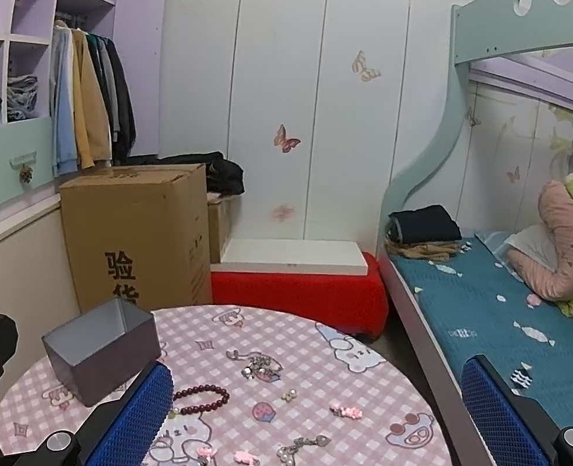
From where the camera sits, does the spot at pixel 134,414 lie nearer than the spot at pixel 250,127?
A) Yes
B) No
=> A
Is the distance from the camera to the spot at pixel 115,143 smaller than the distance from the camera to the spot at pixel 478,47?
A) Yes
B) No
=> B
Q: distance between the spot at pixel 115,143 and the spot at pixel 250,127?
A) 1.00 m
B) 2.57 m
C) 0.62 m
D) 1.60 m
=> C
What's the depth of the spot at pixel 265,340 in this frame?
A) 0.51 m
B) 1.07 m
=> A
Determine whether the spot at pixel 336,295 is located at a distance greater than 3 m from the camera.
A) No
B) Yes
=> A
